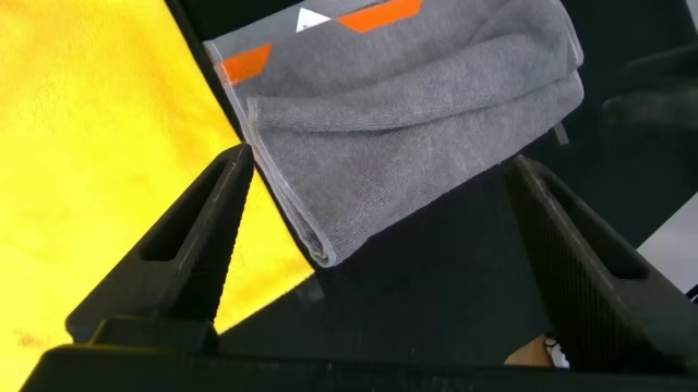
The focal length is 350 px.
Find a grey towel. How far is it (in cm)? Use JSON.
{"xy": [386, 110], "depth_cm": 29.9}
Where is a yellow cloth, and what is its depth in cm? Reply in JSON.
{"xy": [115, 126], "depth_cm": 23.6}
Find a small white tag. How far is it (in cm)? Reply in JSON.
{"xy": [311, 17], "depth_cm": 28.1}
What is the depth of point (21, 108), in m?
0.220
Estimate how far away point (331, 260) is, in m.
0.254
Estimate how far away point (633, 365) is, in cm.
6.8
